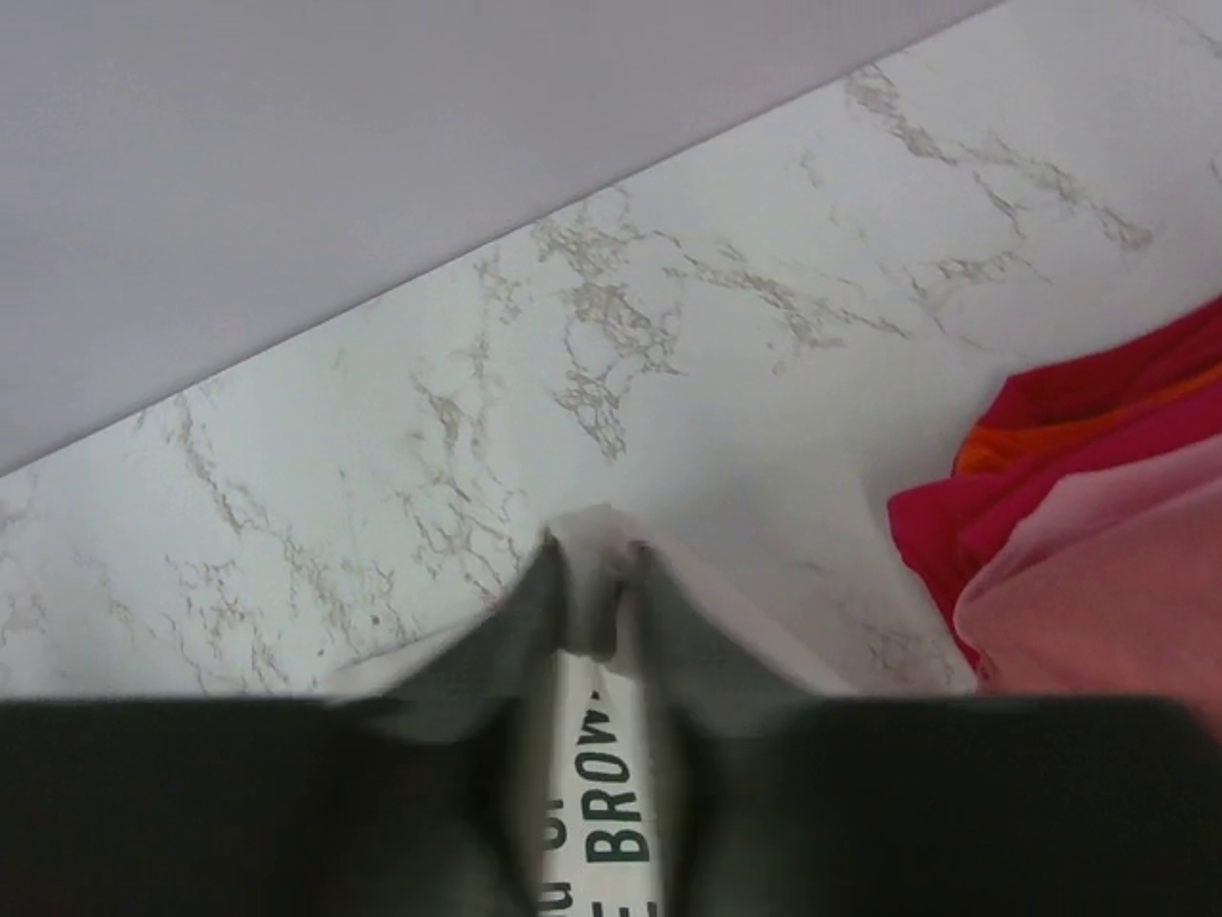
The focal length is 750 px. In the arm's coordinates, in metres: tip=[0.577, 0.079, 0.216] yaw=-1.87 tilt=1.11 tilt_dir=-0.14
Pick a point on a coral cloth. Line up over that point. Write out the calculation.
Coral cloth: pixel (1093, 501)
Where the gripper would land: (742, 599)
Gap right in the image ≈ 0.119 m
Gap up in the image ≈ 0.024 m
Image right, in the arm's axes = (cos(yaw), sin(yaw)) = (cos(-1.87), sin(-1.87)) = (-0.295, -0.956)
Image up, in the arm's axes = (-sin(yaw), cos(yaw)) = (0.956, -0.295)
Move = gap right × image right + gap up × image up = 0.119 × (-0.295, -0.956) + 0.024 × (0.956, -0.295) = (-0.012, -0.121) m
New position = tip + move = (0.577, 0.079) + (-0.012, -0.121) = (0.565, -0.042) m
Distance to move = √((-0.012)² + (-0.121)²) = 0.122 m
Lined up before moving (within 0.02 m)? 0.122 ≥ 0.02, so no
